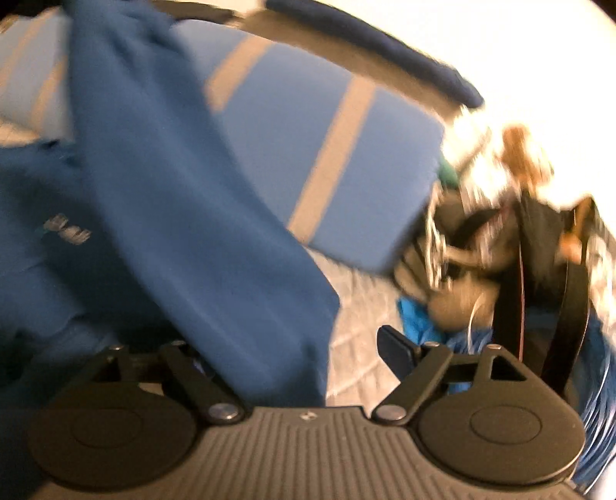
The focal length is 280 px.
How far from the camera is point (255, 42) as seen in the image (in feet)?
1.334

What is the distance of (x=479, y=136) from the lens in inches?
20.52

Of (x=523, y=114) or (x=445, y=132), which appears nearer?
(x=445, y=132)

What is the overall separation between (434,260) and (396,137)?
0.209 meters

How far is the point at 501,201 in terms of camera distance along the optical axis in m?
0.408

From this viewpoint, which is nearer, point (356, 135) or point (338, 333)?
point (338, 333)

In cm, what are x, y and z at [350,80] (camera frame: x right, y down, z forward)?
(7.7, -31.6, 42.8)

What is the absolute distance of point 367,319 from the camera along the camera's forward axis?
0.357 metres

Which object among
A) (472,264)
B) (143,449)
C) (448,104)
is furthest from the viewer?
(448,104)

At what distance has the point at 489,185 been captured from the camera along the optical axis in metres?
0.429

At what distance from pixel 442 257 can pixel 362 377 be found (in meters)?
0.250

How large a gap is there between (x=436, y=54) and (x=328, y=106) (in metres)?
0.511

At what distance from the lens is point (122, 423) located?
4.5 centimetres

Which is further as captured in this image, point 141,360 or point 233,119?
point 233,119

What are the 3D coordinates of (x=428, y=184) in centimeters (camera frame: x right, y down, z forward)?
(20.7, -13.1, 44.6)

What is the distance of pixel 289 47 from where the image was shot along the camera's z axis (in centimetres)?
42.1

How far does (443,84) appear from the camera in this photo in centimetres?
45.1

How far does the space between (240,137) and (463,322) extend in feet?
1.384

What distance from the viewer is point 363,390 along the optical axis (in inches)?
9.47

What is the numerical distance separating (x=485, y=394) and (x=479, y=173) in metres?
0.512

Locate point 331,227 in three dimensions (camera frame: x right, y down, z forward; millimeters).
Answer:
(39, -54, 447)

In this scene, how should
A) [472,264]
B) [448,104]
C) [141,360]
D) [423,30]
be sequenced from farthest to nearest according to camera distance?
[423,30] → [448,104] → [472,264] → [141,360]

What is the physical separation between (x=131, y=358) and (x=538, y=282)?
445 millimetres
